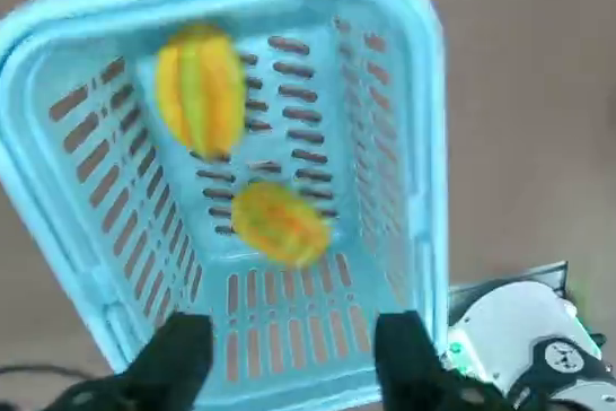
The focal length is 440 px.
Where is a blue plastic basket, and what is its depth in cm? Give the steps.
Pixel: (412, 68)
Opposite edges: (31, 233), (447, 157)
Span in the image = √((447 - 31)² + (233 - 157)²) = 423 px
True span ≈ 23.8 cm
Depth = focal length · true span / span in the image = 440 · 23.8 / 423 = 24.8 cm
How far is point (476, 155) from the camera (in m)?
0.47
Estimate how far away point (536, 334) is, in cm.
48.8
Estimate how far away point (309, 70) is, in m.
0.39
